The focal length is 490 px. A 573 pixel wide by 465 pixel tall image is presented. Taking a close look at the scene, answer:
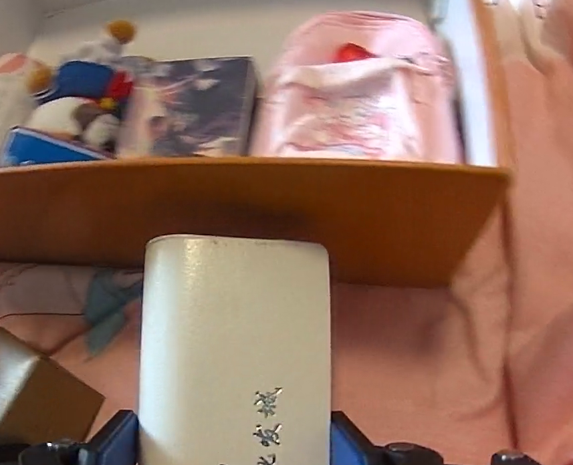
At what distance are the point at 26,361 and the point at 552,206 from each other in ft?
0.800

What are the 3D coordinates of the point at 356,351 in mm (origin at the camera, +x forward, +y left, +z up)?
(209, -30, -50)

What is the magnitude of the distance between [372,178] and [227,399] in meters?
0.073

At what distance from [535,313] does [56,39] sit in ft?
1.174

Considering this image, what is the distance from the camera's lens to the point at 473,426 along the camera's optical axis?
7.37 inches

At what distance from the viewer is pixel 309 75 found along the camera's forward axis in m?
0.212

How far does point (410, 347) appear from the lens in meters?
0.208

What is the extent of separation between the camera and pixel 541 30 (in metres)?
0.270

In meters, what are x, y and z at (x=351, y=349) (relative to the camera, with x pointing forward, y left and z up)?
(0.209, -0.028, -0.049)

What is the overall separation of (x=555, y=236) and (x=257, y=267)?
13.9 centimetres

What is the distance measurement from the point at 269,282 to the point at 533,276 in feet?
0.408

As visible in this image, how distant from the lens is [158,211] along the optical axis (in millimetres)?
175

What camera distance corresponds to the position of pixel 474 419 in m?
0.188

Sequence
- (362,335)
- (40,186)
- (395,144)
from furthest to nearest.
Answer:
(362,335) → (395,144) → (40,186)

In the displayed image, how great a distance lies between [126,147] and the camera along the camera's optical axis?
0.215 meters

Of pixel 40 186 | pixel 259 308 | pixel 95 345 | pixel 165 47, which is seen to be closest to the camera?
pixel 259 308

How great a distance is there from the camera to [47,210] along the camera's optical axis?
181mm

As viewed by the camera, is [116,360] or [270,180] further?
[116,360]

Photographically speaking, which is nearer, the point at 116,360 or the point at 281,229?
the point at 281,229

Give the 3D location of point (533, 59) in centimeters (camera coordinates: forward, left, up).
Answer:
(26.7, -15.0, 10.8)

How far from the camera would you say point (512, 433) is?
187mm

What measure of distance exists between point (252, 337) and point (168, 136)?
0.374 ft
